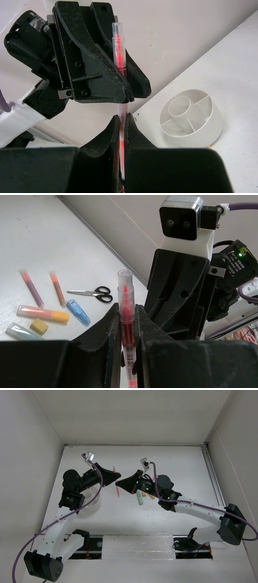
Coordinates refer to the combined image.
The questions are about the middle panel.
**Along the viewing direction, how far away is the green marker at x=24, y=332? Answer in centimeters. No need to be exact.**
Around 40cm

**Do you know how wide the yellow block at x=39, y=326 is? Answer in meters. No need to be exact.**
Around 0.03m

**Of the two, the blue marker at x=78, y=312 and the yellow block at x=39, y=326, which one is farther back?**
The blue marker

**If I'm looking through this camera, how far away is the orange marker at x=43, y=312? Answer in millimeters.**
Around 453mm

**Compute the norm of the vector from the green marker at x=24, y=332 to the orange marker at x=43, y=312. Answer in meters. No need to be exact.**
Around 0.06m

